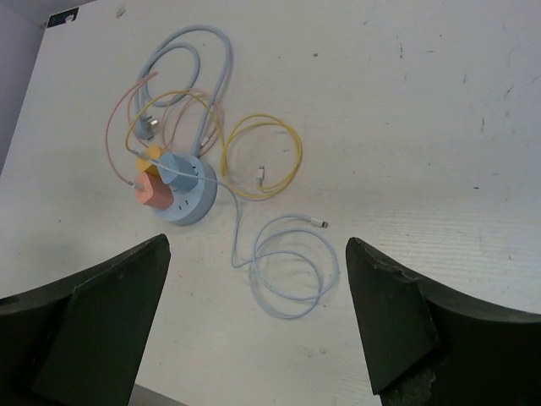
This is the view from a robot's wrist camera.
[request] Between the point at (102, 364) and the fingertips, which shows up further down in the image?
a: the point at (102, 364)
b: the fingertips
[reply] a
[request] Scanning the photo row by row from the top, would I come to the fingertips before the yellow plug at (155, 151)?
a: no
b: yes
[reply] a
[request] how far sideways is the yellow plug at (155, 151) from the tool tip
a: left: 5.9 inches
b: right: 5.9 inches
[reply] a
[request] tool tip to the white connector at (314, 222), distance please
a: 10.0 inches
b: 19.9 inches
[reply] a
